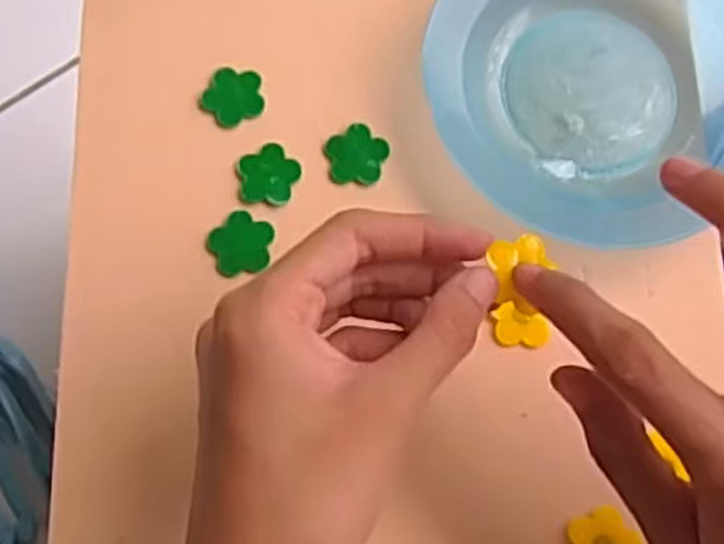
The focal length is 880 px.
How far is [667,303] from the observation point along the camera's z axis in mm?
324

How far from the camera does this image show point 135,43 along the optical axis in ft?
1.081

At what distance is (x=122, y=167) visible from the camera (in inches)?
12.80

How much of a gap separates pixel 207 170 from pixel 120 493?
0.381 ft

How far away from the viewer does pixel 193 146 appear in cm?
32.8

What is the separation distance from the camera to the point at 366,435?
0.233 meters

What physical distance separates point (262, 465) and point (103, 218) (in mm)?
136

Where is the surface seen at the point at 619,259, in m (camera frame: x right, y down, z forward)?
(0.094, -0.006, 0.325)

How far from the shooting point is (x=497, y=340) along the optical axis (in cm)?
32.0

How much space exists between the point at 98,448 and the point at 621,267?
19.6 centimetres

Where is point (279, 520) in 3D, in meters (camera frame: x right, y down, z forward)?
(-0.020, 0.059, 0.224)

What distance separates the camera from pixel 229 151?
0.329m

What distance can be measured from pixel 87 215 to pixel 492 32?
16.8 centimetres

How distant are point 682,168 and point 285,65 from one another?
164 mm

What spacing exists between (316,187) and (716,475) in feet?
0.551

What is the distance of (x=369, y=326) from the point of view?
0.288 m

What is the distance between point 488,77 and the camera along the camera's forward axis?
0.331 metres

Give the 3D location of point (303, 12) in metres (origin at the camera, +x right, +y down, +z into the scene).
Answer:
(-0.023, -0.102, 0.333)
